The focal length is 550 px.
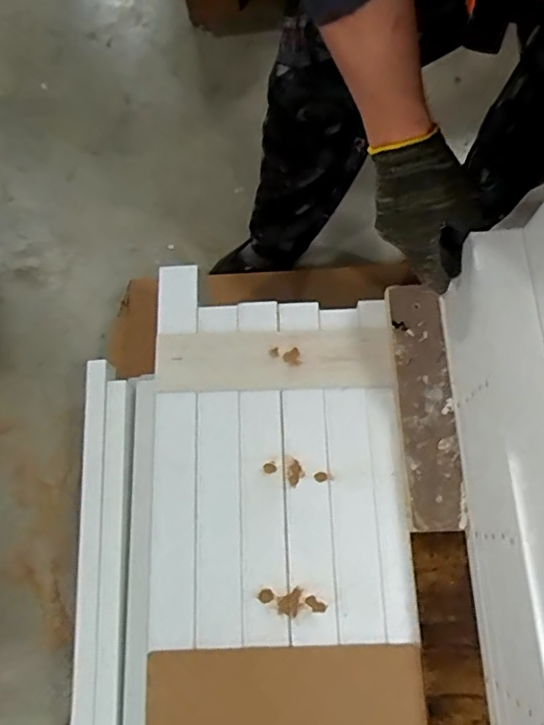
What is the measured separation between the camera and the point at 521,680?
0.433m

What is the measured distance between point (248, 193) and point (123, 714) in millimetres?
885

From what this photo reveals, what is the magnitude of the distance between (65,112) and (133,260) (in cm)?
42.7

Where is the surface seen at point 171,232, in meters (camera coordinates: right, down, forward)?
(-0.200, -0.258, 1.101)

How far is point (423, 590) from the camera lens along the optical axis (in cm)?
54.5

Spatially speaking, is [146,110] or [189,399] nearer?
[189,399]

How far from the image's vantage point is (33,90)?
1.242 m

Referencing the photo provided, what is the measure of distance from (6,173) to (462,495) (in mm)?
1113

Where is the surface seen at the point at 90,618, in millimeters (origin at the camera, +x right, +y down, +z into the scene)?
(-213, 299, 649)

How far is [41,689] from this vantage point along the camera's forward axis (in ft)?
2.829

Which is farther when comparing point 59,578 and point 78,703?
point 59,578

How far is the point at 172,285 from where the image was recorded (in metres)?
0.652

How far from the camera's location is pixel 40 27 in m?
1.302

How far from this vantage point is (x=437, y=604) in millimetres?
541

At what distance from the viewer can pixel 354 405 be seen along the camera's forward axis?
59.8 centimetres

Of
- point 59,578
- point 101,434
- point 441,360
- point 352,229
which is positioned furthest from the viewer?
point 352,229

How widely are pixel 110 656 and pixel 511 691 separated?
0.426m

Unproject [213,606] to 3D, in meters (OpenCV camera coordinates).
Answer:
(-0.058, 0.240, 0.546)

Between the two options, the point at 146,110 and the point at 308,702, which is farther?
the point at 146,110

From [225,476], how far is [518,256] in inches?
13.92

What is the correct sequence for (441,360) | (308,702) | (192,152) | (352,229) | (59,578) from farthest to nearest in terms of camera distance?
(192,152)
(352,229)
(59,578)
(441,360)
(308,702)

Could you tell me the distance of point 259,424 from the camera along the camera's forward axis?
0.604 metres

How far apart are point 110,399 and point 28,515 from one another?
36.6 centimetres
